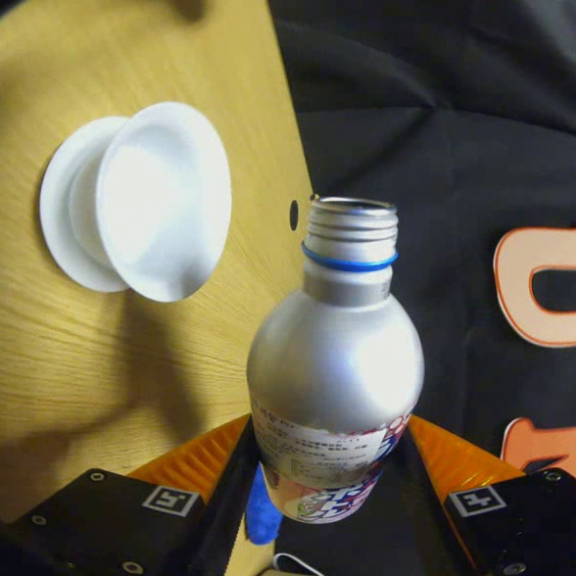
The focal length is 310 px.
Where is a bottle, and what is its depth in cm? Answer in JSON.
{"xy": [335, 363], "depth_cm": 8.0}
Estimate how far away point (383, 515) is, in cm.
35.8
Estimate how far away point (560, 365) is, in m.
0.390
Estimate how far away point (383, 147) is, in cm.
64.4
